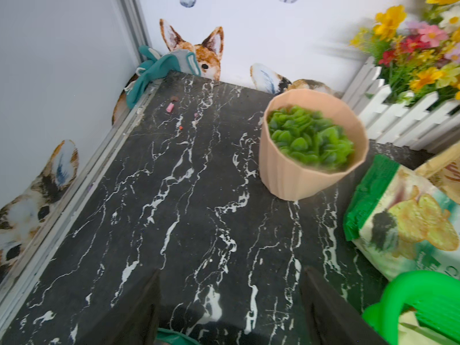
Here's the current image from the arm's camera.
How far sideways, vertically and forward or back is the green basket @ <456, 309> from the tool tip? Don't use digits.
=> Right twenty-four centimetres, down thirteen centimetres, forward six centimetres.
